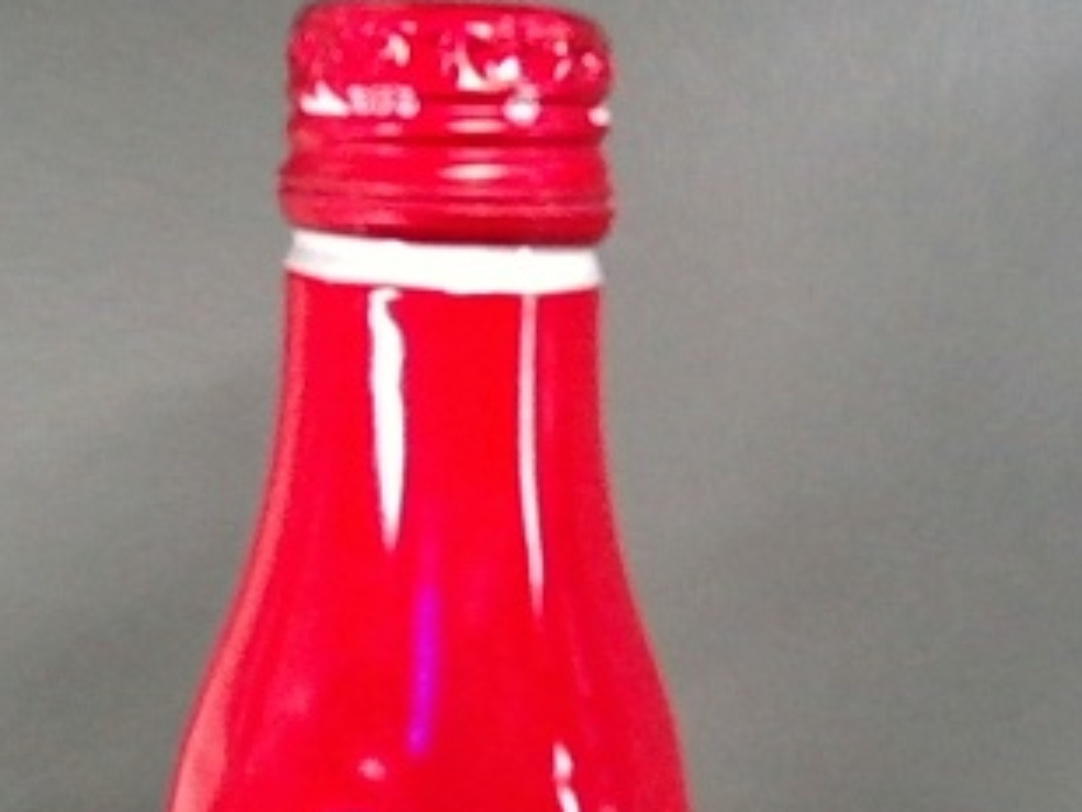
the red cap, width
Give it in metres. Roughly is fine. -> Approx. 0.02 m.
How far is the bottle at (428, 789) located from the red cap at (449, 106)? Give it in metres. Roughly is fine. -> Approx. 0.05 m.
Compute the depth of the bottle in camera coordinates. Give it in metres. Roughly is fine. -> Approx. 0.11 m.
